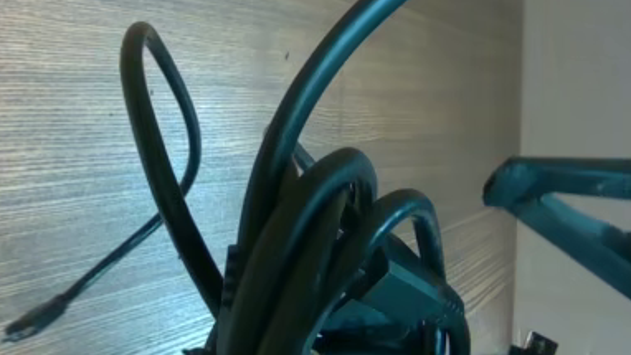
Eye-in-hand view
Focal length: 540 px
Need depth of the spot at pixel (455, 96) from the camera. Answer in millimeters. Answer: 697
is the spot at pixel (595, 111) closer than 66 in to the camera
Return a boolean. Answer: True
